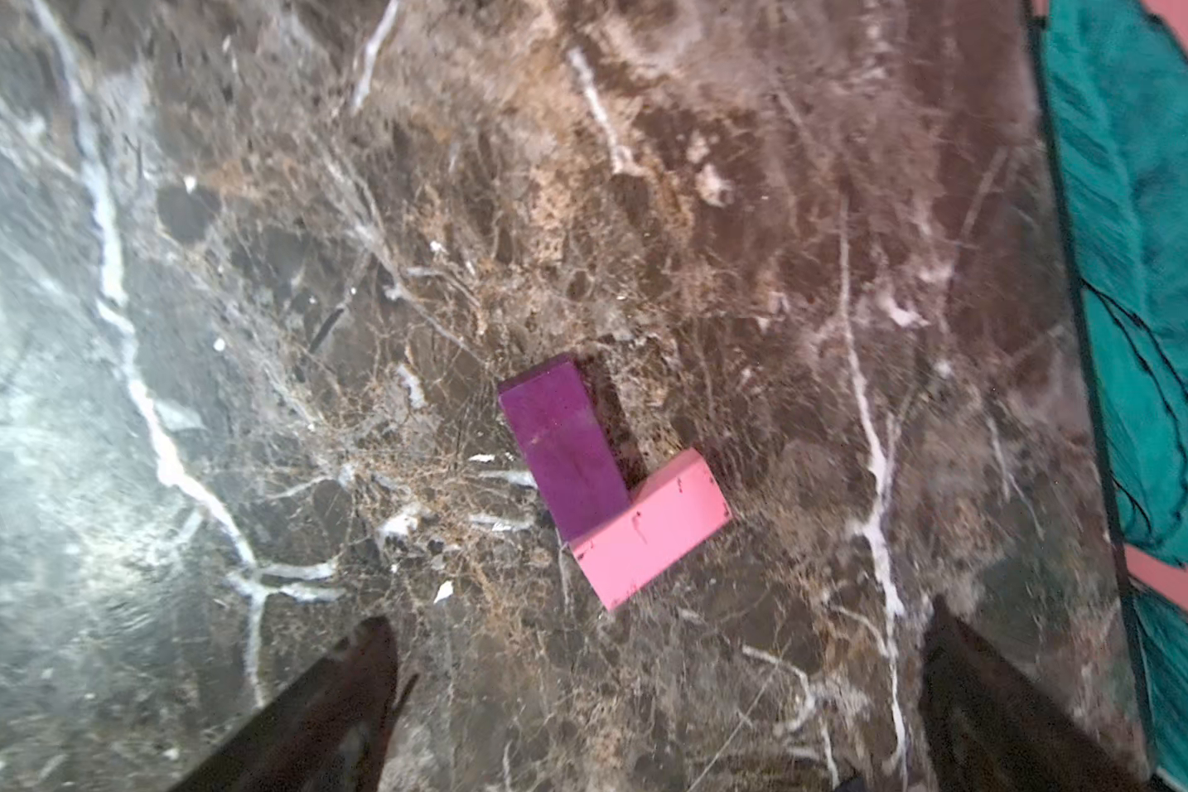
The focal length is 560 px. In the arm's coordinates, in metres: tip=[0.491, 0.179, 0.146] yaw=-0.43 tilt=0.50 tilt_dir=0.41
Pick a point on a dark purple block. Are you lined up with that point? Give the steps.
Dark purple block: at (560, 451)
Where the gripper would land: (553, 444)
Offset right in the picture: about 0.003 m
Offset up in the picture: about -0.003 m
Picture right, in the arm's axes = (cos(yaw), sin(yaw)) = (cos(-0.43), sin(-0.43)) = (0.909, -0.417)
Picture up, in the arm's axes = (-sin(yaw), cos(yaw)) = (0.417, 0.909)
Move = offset right * picture right + offset up * picture up = 0.003 * (0.909, -0.417) + (-0.003) * (0.417, 0.909) = (0.001, -0.004) m
Goal = tip + move = (0.491, 0.179) + (0.001, -0.004) = (0.492, 0.175) m
Length of the move = sqrt(0.001^2 + (-0.004)^2) = 0.004 m
Lined up (within 0.02 m)? 0.004 < 0.02, so yes
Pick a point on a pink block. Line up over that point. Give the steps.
Pink block: at (655, 528)
Where the gripper would land: (553, 444)
Offset right in the picture: about 0.039 m
Offset up in the picture: about -0.035 m
Picture right, in the arm's axes = (cos(yaw), sin(yaw)) = (cos(-0.43), sin(-0.43)) = (0.909, -0.417)
Picture up, in the arm's axes = (-sin(yaw), cos(yaw)) = (0.417, 0.909)
Move = offset right * picture right + offset up * picture up = 0.039 * (0.909, -0.417) + (-0.035) * (0.417, 0.909) = (0.021, -0.048) m
Goal = tip + move = (0.491, 0.179) + (0.021, -0.048) = (0.512, 0.131) m
Length of the move = sqrt(0.021^2 + (-0.048)^2) = 0.052 m
Already lined up (within 0.02 m)? 0.052 >= 0.02, so no
